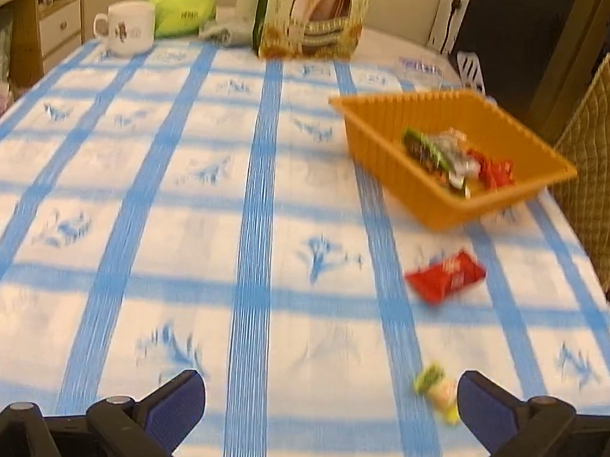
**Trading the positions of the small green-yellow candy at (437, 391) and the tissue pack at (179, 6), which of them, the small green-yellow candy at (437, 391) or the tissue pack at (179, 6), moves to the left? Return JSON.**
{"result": "the small green-yellow candy"}

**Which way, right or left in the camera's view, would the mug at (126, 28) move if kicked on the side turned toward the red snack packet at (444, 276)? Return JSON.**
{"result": "left"}

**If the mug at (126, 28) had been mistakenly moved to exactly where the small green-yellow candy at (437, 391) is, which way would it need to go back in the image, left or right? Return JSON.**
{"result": "left"}

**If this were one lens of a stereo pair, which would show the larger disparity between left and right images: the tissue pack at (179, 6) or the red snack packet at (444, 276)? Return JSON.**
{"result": "the red snack packet"}

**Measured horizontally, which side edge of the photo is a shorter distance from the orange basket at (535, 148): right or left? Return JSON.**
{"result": "right"}

